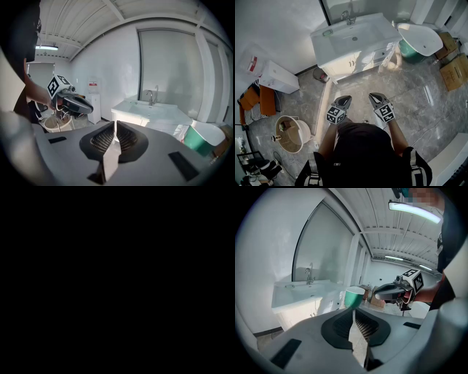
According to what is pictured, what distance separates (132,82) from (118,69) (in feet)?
1.309

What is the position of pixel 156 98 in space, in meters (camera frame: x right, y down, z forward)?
(0.757, 0.103, 0.914)

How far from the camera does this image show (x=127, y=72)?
39.67 inches

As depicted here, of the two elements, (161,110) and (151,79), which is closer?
(161,110)

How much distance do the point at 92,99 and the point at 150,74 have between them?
1357 mm

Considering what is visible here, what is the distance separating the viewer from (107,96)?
4.300ft

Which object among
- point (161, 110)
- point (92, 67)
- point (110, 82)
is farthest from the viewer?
point (92, 67)

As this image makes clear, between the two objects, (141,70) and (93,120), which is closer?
(141,70)

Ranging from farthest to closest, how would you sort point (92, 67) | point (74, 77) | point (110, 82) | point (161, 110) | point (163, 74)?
point (74, 77) → point (92, 67) → point (110, 82) → point (163, 74) → point (161, 110)

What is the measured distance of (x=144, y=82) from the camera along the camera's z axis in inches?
39.31

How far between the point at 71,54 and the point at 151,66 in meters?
3.833

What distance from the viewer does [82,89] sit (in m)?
1.958

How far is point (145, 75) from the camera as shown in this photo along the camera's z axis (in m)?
0.975

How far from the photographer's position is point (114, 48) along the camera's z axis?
3.531ft

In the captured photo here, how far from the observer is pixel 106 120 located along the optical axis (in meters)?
1.428

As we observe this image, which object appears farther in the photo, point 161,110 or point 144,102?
point 144,102

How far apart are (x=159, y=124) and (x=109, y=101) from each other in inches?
41.90

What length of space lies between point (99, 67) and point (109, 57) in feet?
1.284

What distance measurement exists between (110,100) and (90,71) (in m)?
1.113

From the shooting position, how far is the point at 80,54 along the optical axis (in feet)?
6.313

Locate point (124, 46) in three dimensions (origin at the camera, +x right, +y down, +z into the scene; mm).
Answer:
(163, -986, 953)

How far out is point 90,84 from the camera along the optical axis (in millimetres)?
1280

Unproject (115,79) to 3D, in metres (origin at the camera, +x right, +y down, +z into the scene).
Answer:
(-0.021, -0.296, 1.148)
